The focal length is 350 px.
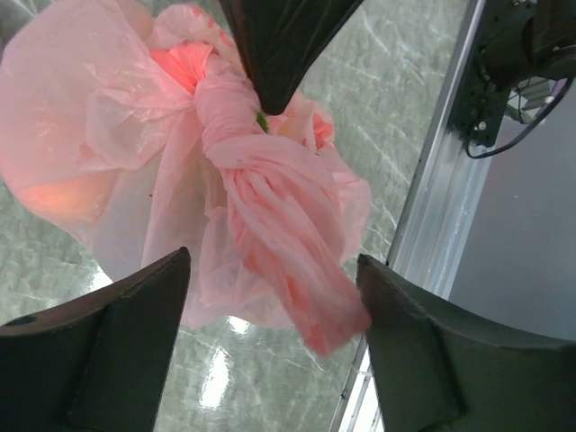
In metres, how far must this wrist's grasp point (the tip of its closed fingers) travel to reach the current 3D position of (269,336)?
0.243

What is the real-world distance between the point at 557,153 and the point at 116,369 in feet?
1.917

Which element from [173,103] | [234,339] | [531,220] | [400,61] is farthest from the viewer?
[531,220]

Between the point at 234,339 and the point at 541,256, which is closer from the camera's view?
the point at 234,339

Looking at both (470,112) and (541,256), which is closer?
(470,112)

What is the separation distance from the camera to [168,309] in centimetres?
12.7

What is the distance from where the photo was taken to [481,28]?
42.4 cm

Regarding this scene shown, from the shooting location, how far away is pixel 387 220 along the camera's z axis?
40.5cm

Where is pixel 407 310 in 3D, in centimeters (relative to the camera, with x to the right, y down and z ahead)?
(3.2, 2.4, 9.2)

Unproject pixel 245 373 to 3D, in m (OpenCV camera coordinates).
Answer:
(-0.043, 0.160, 0.362)

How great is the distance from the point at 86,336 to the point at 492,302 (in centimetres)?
49.5

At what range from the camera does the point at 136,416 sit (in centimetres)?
10.2

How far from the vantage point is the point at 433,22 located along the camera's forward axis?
41.5 cm

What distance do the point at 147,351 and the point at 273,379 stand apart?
29.3 cm

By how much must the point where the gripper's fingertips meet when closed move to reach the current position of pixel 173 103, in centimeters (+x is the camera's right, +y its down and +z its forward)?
(-5.6, -8.1, 4.2)

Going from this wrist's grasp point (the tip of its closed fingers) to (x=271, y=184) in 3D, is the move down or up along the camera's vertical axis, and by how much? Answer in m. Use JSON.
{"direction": "up", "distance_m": 0.032}

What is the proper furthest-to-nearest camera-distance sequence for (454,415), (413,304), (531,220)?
(531,220), (413,304), (454,415)

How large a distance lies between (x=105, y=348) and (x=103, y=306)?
0.010 m

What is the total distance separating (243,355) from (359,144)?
0.258m

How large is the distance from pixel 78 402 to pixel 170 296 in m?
0.056

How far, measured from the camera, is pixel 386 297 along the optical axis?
0.112 metres

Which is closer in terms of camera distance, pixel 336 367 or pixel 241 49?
pixel 241 49

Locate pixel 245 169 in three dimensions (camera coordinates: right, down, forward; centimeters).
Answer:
(-1.7, -2.0, 14.8)

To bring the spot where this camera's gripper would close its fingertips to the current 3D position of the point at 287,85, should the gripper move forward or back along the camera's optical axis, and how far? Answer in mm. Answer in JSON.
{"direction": "forward", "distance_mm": 33}

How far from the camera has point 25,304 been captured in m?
0.302

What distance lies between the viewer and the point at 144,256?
0.666 ft

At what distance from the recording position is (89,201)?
0.219 meters
